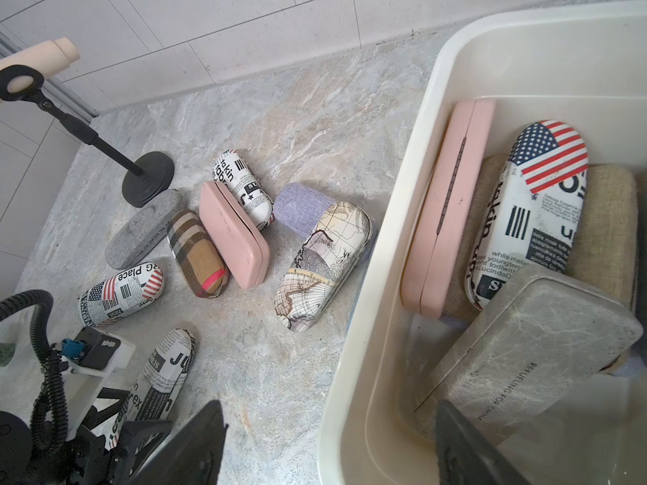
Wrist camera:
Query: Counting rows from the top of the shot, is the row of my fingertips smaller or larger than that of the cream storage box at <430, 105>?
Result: larger
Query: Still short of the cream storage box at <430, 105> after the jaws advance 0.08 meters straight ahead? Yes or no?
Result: yes
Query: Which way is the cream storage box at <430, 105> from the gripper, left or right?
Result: right
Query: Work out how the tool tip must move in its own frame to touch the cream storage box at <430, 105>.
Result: right 0.072 meters, up 0.092 meters, forward 0.152 meters
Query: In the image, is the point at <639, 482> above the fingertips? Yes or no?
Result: no
